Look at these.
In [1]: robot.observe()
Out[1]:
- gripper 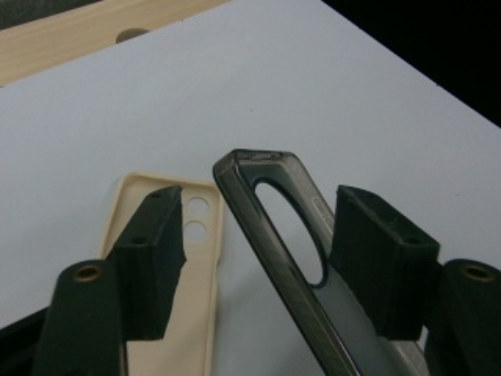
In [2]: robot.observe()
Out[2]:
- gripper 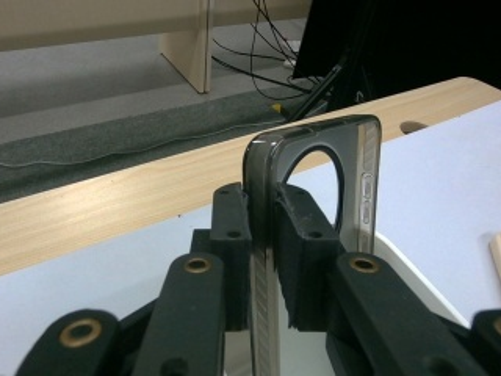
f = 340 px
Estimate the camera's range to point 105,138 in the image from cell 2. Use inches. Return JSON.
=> {"result_in": 54.3}
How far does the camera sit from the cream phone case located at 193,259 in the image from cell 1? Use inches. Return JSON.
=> {"result_in": 9.6}
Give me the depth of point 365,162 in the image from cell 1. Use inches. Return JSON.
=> {"result_in": 13.1}
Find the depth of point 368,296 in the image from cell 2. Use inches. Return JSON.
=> {"result_in": 2.4}
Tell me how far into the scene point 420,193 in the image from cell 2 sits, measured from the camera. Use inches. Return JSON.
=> {"result_in": 13.4}
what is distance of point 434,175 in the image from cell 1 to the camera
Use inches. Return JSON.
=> {"result_in": 13.5}
